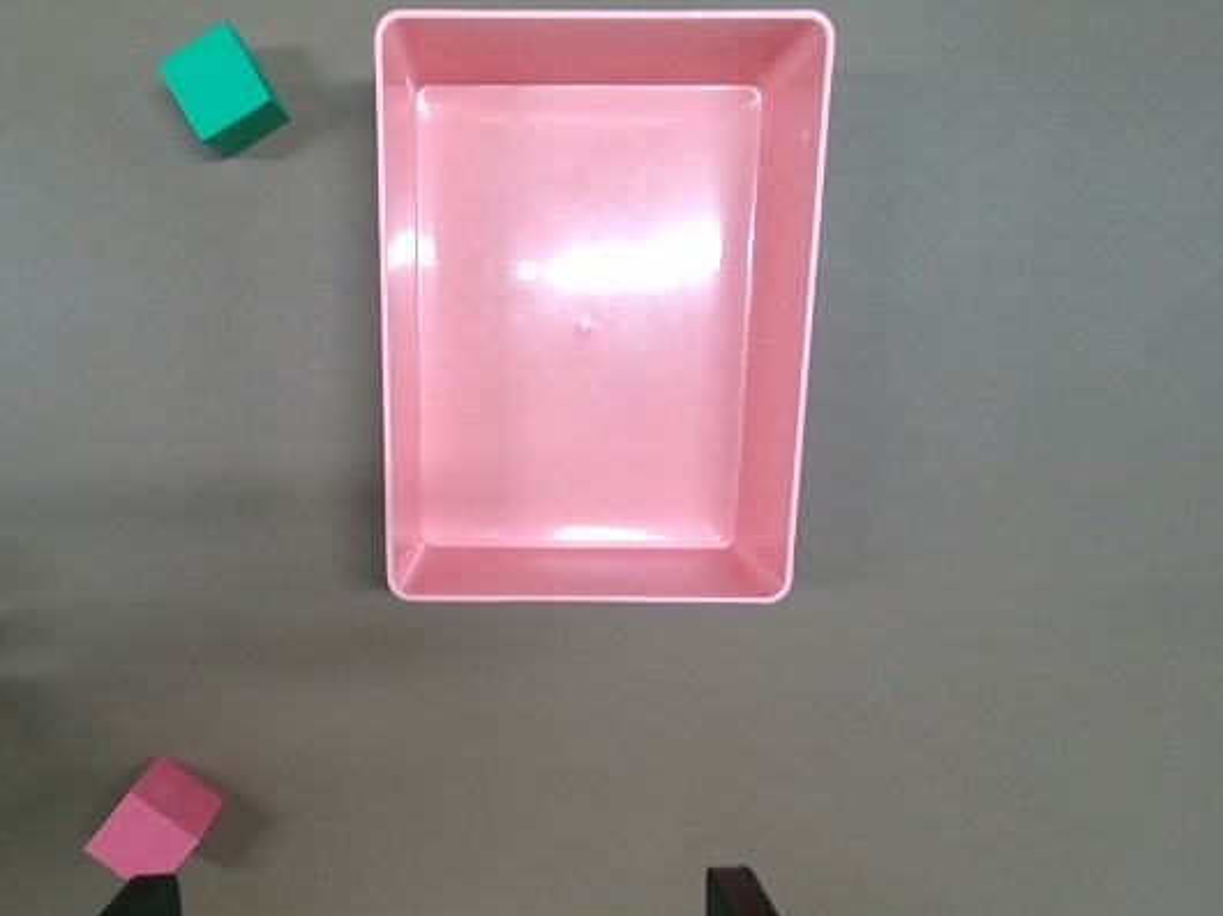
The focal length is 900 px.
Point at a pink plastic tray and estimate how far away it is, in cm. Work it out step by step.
Pixel: (395, 347)
Edges: (382, 305), (811, 308)
Apparent size = √((811 − 382)² + (308 − 305)²) = 429 px
Real size ≈ 24.5 cm
Depth = focal length × real size ÷ apparent size = 900 × 24.5 ÷ 429 = 51.4 cm
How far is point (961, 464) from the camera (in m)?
0.616
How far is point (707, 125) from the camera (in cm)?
56.4
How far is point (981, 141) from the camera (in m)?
0.566
